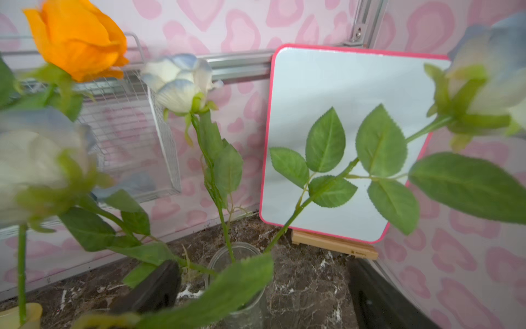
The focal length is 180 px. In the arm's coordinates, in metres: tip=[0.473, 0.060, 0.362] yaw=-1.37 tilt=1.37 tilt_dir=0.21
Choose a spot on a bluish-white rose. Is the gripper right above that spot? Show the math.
Bluish-white rose: pixel (48, 173)
Where the gripper would land: (262, 270)
Offset right in the picture ≈ -0.137 m
Offset up in the picture ≈ 0.045 m
Picture right, in the arm's axes = (cos(yaw), sin(yaw)) = (cos(-1.37), sin(-1.37)) = (0.199, -0.980)
Picture up, in the arm's axes = (-sin(yaw), cos(yaw)) = (0.980, 0.199)
Move = offset right * picture right + offset up * picture up = -0.137 * (0.199, -0.980) + 0.045 * (0.980, 0.199) = (0.017, 0.143) m
Target = tip + move = (0.473, 0.060) + (0.017, 0.143) = (0.490, 0.203) m
Length of the move = sqrt(0.017^2 + 0.143^2) = 0.144 m
Lined up (within 0.02 m)? 0.144 >= 0.02, so no
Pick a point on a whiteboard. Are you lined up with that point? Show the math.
Whiteboard: pixel (348, 79)
Where the gripper would land: (262, 270)
Offset right in the picture ≈ 0.138 m
Offset up in the picture ≈ 0.273 m
Picture right, in the arm's axes = (cos(yaw), sin(yaw)) = (cos(-1.37), sin(-1.37)) = (0.199, -0.980)
Picture up, in the arm's axes = (-sin(yaw), cos(yaw)) = (0.980, 0.199)
Move = offset right * picture right + offset up * picture up = 0.138 * (0.199, -0.980) + 0.273 * (0.980, 0.199) = (0.295, -0.081) m
Target = tip + move = (0.473, 0.060) + (0.295, -0.081) = (0.768, -0.021) m
Length of the move = sqrt(0.295^2 + (-0.081)^2) = 0.306 m
Lined up (within 0.02 m)? 0.306 >= 0.02, so no
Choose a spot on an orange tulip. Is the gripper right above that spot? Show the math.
Orange tulip: pixel (79, 39)
Where the gripper would land: (262, 270)
Offset right in the picture ≈ -0.138 m
Offset up in the picture ≈ 0.122 m
Picture right, in the arm's axes = (cos(yaw), sin(yaw)) = (cos(-1.37), sin(-1.37)) = (0.199, -0.980)
Picture up, in the arm's axes = (-sin(yaw), cos(yaw)) = (0.980, 0.199)
Move = offset right * picture right + offset up * picture up = -0.138 * (0.199, -0.980) + 0.122 * (0.980, 0.199) = (0.092, 0.160) m
Target = tip + move = (0.473, 0.060) + (0.092, 0.160) = (0.565, 0.220) m
Length of the move = sqrt(0.092^2 + 0.160^2) = 0.185 m
Lined up (within 0.02 m)? 0.185 >= 0.02, so no
